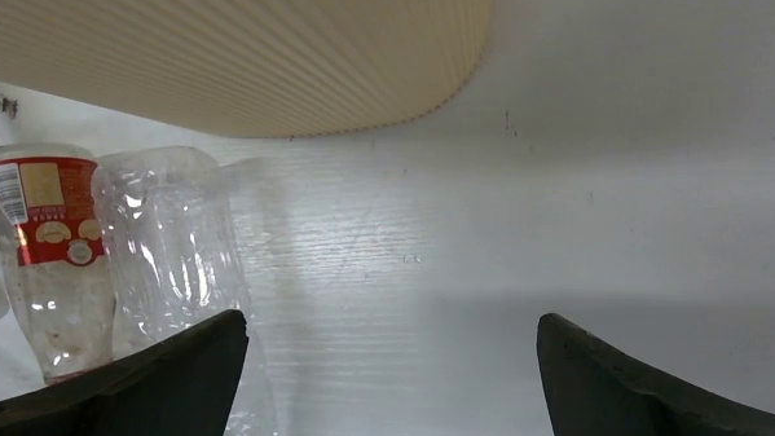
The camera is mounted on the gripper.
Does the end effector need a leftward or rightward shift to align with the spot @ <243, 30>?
Left

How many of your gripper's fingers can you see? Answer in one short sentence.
I can see two gripper fingers.

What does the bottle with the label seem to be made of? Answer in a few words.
Clear plastic.

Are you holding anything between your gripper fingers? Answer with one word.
No

